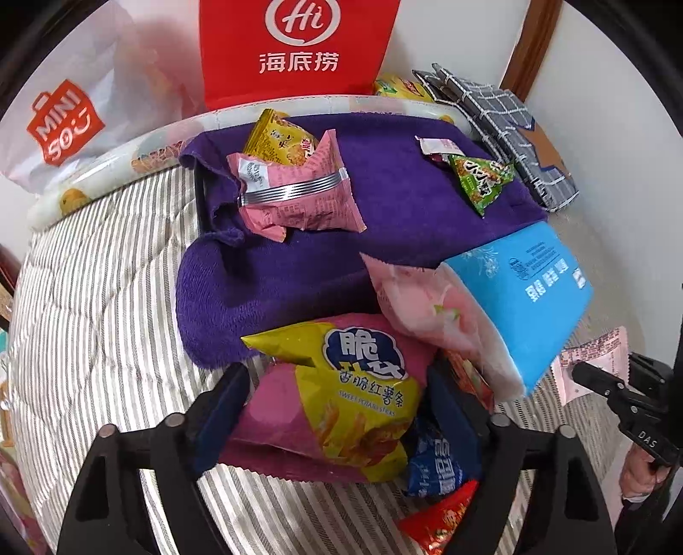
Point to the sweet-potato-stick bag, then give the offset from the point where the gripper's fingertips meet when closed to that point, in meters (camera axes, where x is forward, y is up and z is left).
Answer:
(342, 393), offset (-0.043, 0.001, -0.002)

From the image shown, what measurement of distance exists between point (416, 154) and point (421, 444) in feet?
0.971

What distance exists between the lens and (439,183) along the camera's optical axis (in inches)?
9.93

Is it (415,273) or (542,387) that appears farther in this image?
(542,387)

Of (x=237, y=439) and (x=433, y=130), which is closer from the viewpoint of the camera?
(x=237, y=439)

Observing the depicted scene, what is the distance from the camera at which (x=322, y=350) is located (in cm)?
9.7

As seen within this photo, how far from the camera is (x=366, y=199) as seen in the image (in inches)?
8.72

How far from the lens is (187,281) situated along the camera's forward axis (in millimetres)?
121

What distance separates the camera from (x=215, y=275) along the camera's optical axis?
0.126 metres

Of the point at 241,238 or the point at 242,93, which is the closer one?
the point at 241,238

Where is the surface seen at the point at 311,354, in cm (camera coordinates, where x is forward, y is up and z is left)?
(9.6, -2.1, 1.0)

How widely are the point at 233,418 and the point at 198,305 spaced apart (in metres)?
0.063

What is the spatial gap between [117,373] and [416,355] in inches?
7.25

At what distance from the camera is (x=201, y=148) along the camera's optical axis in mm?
185

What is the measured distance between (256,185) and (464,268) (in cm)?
13.4

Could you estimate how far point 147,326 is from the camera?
0.145 meters

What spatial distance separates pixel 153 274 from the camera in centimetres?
16.3

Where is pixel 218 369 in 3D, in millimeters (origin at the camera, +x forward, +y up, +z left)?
(141, -43, 71)

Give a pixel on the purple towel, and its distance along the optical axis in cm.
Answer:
[384,214], 21.6 cm
